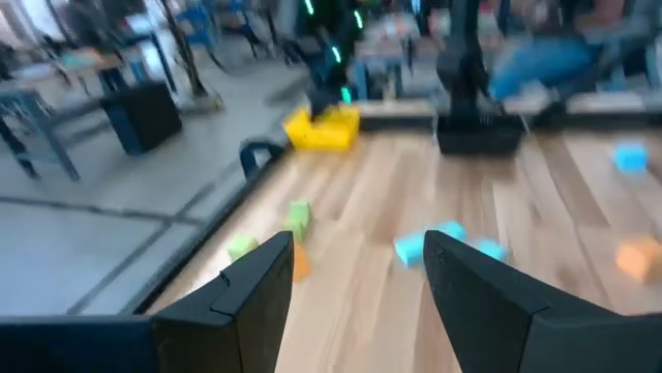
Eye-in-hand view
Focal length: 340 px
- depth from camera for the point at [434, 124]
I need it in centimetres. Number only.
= 67.2
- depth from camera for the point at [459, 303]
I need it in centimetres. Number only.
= 8.3
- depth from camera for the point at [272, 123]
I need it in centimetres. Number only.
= 344.2
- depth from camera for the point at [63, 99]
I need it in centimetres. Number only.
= 317.2
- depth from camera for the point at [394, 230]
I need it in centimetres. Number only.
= 47.2
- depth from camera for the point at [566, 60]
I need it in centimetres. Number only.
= 57.1
